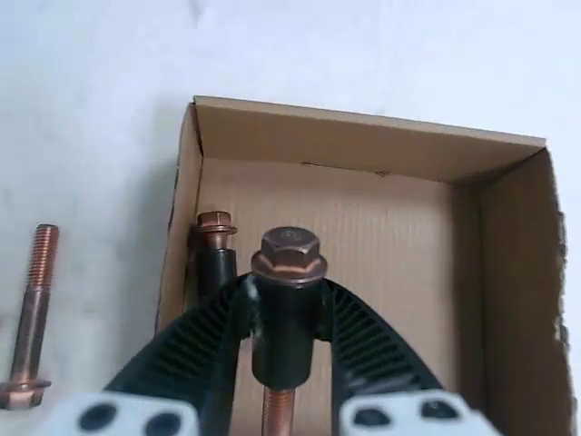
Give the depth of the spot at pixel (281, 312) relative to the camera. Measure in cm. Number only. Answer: 11.4
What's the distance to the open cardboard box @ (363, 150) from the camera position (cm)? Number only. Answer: 18.9
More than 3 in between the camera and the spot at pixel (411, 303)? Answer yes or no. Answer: Yes
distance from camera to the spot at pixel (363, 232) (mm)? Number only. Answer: 207
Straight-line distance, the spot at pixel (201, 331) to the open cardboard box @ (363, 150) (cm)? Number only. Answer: 12.0
